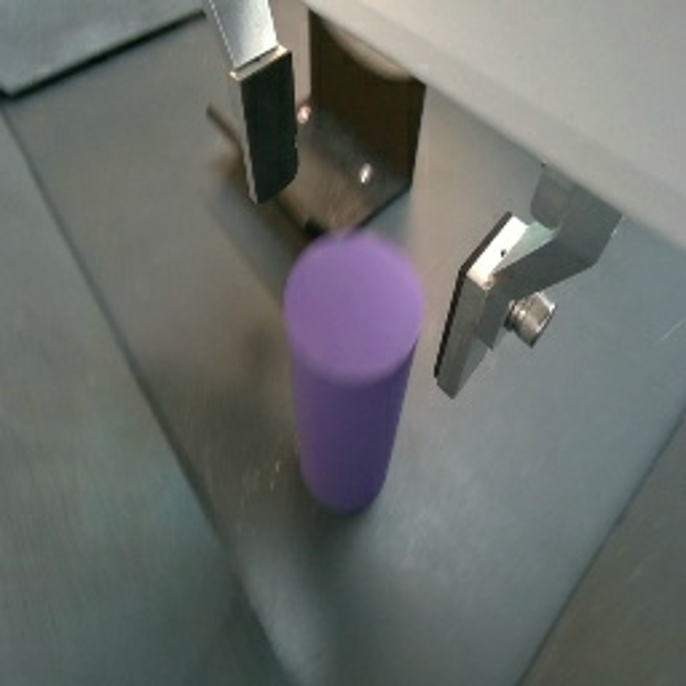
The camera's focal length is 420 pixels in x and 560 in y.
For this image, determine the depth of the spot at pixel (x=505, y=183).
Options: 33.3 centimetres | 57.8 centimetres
33.3 centimetres
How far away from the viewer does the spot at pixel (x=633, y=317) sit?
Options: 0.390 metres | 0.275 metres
0.275 metres
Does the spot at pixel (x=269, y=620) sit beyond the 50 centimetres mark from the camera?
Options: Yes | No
No
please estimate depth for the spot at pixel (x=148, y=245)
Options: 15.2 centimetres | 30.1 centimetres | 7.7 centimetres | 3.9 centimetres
30.1 centimetres
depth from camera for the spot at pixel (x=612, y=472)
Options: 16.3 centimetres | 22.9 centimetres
22.9 centimetres
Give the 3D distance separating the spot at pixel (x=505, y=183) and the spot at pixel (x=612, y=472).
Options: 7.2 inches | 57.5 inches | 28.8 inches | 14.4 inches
7.2 inches
